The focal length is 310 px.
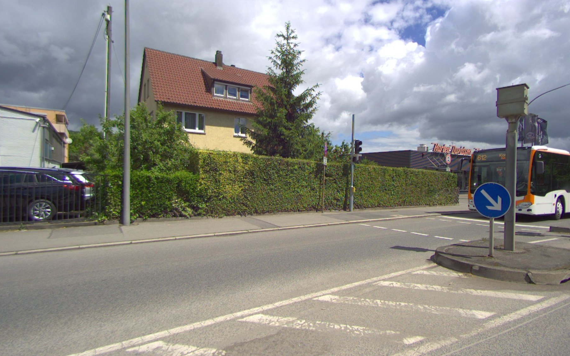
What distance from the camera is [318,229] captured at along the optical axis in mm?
9125

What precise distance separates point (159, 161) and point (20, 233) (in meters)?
3.87

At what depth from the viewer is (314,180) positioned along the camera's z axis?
42.9ft

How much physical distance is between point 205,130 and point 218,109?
6.06 feet

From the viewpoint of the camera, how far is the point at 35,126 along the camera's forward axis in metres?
24.1

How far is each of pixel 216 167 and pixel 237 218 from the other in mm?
1803

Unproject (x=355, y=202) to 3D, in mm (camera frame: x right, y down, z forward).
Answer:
(3344, 1095, 14585)

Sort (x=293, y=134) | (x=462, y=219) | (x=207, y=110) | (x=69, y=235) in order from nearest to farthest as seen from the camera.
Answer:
(x=69, y=235) → (x=462, y=219) → (x=293, y=134) → (x=207, y=110)

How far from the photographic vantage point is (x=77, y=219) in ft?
28.9

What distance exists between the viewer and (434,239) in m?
7.75

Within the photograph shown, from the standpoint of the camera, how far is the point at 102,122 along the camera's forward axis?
9391 millimetres

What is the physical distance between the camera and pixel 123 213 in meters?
8.91

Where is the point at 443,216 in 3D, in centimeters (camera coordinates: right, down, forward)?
(647, 151, 1262)

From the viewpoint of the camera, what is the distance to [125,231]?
25.7 feet

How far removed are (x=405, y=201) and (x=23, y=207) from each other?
1601 cm

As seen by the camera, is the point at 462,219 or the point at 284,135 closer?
the point at 462,219

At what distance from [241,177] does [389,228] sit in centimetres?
525

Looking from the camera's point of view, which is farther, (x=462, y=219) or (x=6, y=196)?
(x=462, y=219)

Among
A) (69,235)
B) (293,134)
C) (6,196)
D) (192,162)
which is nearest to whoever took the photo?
(69,235)

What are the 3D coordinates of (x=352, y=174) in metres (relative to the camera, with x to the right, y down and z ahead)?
(3.16, -0.18, 14.37)

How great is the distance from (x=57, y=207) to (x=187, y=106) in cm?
1503

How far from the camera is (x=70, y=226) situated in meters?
8.11

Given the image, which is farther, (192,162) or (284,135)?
(284,135)
